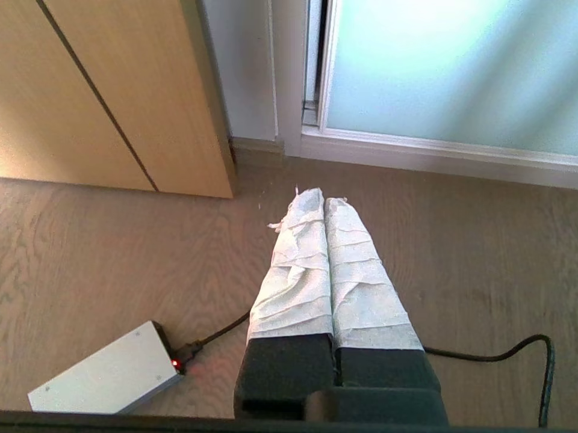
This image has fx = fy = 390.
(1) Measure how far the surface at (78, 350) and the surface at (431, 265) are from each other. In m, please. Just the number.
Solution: 0.676
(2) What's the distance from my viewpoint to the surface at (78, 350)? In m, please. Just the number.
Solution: 0.688
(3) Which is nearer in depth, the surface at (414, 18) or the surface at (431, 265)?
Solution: surface at (414, 18)
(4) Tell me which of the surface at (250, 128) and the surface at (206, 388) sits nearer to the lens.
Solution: surface at (206, 388)
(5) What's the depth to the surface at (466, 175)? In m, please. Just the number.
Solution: 0.849
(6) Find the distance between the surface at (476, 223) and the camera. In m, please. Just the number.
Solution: 0.799
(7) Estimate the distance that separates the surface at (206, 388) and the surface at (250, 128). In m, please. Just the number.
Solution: 0.488
